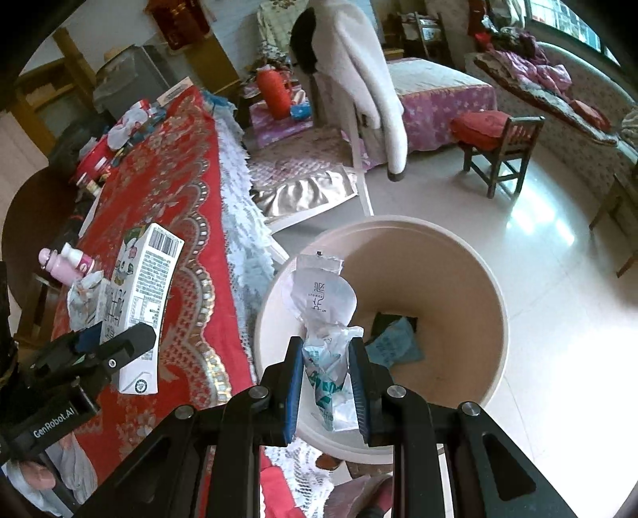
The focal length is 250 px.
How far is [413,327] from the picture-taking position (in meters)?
0.432

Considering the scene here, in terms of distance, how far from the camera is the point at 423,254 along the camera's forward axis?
29.2cm

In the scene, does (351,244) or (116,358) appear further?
(351,244)

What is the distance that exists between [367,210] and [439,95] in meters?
0.899

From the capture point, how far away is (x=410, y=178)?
1.221m

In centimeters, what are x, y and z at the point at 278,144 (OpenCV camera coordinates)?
(-17.6, -57.5, 89.6)

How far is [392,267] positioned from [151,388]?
0.328m

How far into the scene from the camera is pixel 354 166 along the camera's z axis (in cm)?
72.7

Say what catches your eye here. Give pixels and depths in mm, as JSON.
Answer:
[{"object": "round beige trash bin", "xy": [495, 294], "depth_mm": 202}, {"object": "torn foil lid", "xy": [321, 296], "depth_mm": 128}, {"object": "crumpled white plastic wrapper", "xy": [326, 359], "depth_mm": 116}, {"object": "flattened blue packet", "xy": [393, 345], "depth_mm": 422}]

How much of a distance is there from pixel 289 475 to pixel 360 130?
2.480 feet

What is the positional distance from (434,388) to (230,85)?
296.5 cm

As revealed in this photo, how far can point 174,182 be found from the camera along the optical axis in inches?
17.04

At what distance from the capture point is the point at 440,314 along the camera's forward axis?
14.73 inches

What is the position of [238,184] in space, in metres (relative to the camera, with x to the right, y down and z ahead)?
(-0.194, -0.232, 0.524)

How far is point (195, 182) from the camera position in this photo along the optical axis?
0.389 metres

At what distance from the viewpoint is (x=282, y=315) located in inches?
11.57

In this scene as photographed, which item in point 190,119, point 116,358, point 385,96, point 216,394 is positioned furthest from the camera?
point 190,119

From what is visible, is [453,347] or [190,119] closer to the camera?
[453,347]
